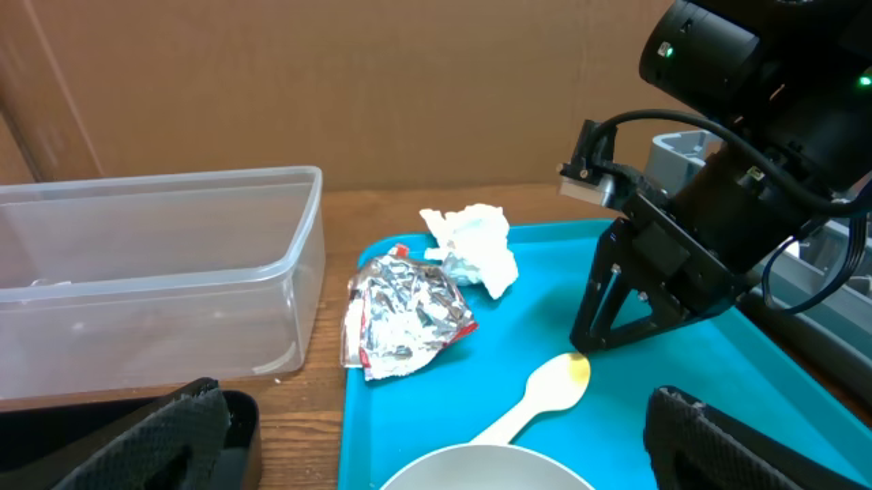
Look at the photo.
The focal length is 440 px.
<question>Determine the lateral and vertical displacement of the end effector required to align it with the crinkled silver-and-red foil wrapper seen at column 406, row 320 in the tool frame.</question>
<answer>2 centimetres to the left, 12 centimetres down.</answer>
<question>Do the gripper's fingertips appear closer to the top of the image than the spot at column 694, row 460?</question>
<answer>Yes.</answer>
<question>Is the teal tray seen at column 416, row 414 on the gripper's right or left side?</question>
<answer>Left.</answer>
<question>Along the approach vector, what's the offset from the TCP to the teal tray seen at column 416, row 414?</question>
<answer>14 centimetres.</answer>
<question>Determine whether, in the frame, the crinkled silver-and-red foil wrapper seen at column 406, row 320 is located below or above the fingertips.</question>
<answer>The crinkled silver-and-red foil wrapper seen at column 406, row 320 appears above the fingertips in the frame.</answer>
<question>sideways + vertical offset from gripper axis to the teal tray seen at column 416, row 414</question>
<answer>1 centimetre to the left, 15 centimetres down.</answer>
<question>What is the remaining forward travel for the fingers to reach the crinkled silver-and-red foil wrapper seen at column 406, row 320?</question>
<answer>19 centimetres.</answer>
